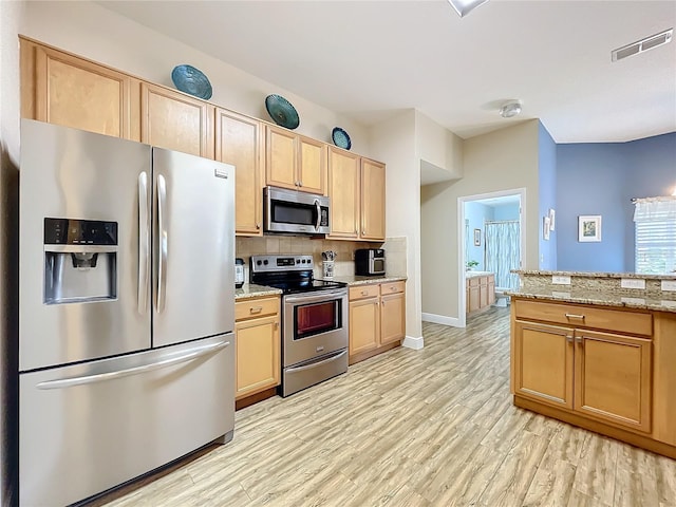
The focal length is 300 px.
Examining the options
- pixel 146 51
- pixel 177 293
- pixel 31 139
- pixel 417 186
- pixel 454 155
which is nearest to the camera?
pixel 31 139

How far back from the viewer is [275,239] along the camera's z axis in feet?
10.3

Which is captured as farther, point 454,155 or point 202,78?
point 454,155

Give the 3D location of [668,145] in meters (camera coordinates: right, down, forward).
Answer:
(4.81, -1.58, 4.31)

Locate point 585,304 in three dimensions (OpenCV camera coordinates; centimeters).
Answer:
(167, 35, 200)

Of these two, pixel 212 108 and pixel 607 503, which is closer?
pixel 607 503

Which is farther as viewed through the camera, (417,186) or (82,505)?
(417,186)

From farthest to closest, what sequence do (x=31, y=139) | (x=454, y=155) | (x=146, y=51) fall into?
1. (x=454, y=155)
2. (x=146, y=51)
3. (x=31, y=139)

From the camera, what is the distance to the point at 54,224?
1293 millimetres

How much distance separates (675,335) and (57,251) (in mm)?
3239

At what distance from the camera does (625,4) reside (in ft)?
6.64

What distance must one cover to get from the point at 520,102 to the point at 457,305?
290cm

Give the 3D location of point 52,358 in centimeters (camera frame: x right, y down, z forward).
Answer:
(-125, 46, 129)

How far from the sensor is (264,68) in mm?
2846

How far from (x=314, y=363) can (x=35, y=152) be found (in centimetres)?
231

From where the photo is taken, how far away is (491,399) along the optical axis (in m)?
2.47

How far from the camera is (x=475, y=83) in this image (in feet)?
10.1

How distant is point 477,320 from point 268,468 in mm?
4525

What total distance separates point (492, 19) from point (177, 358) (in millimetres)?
3105

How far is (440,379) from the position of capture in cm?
285

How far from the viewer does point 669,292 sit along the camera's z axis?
6.24ft

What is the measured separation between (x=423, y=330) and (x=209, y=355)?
3565mm

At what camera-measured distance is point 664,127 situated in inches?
162
